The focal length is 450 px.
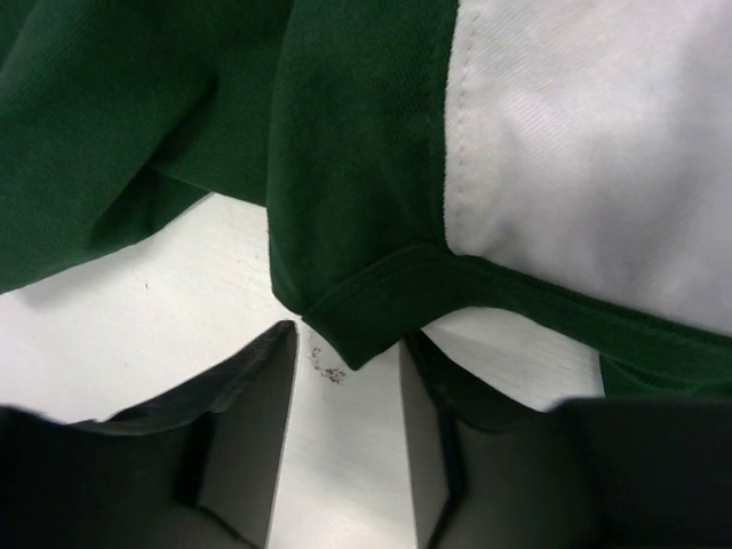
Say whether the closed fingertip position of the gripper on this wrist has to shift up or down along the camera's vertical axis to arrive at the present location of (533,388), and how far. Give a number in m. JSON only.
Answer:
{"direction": "down", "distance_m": 0.019}

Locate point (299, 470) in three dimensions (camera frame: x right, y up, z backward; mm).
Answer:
(-27, -81, -191)

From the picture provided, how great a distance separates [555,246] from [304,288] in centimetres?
7.0

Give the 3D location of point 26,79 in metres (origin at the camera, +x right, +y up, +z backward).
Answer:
(-0.083, 0.050, -0.110)

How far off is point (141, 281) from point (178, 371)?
41 millimetres

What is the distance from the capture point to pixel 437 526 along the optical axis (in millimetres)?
73

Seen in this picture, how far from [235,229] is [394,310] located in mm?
69

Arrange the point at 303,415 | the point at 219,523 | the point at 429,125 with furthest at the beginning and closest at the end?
1. the point at 303,415
2. the point at 429,125
3. the point at 219,523

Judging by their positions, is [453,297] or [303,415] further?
[303,415]

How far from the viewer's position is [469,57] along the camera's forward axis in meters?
0.086

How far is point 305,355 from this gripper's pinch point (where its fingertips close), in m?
0.028

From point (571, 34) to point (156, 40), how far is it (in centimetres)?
9.9

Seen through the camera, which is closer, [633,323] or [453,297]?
[633,323]

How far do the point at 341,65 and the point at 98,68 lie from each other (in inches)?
2.65

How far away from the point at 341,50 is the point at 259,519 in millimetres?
101

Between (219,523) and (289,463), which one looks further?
(289,463)

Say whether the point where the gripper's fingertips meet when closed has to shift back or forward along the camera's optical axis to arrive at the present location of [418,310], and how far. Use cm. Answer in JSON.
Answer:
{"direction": "back", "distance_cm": 2.1}

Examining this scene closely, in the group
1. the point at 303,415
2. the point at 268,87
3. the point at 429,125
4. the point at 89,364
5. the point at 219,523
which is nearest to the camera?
the point at 219,523

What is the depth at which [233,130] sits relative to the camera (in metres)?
0.133

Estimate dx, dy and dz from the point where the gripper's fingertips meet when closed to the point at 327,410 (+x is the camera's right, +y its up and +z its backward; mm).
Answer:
(-8, -34, -27)

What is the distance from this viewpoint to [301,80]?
0.095 meters

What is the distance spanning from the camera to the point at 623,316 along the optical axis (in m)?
0.085

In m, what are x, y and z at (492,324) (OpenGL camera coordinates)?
(0.043, -0.014, -0.146)

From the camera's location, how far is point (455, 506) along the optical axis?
0.062 meters

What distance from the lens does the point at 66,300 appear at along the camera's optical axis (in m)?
0.195

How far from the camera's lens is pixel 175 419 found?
0.071m

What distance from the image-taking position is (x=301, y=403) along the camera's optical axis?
0.178 meters
